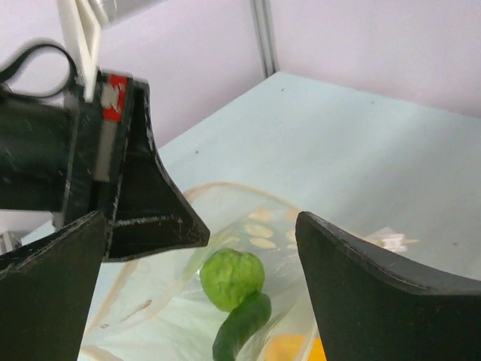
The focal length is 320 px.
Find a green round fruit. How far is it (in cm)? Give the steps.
Position in the image: (231, 274)
Edge pixels: (205, 293), (258, 258)
Size in the image = sqrt((258 - 205)^2 + (293 - 258)^2) = 64 px
True size ≈ 7.1 cm
Distance = focal length * true size / size in the image = 320 * 7.1 / 64 = 35.5 cm
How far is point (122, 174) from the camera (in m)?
0.161
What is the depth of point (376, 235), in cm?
40.9
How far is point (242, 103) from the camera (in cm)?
74.8
